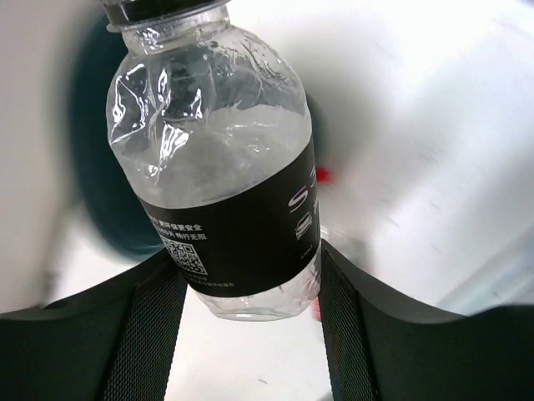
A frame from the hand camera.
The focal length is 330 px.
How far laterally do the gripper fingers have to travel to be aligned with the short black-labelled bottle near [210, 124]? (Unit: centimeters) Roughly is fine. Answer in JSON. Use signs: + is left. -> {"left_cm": 1}
